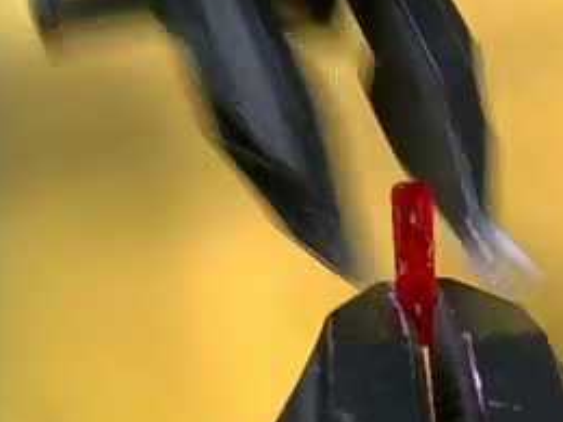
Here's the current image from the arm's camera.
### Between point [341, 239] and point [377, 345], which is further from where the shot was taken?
point [341, 239]

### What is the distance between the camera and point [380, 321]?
0.083 m

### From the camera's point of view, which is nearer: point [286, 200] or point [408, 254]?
point [408, 254]

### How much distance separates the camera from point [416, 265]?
0.091 m

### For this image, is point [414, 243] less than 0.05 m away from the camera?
no

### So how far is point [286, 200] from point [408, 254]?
0.053 m

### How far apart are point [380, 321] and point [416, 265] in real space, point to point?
0.011 m

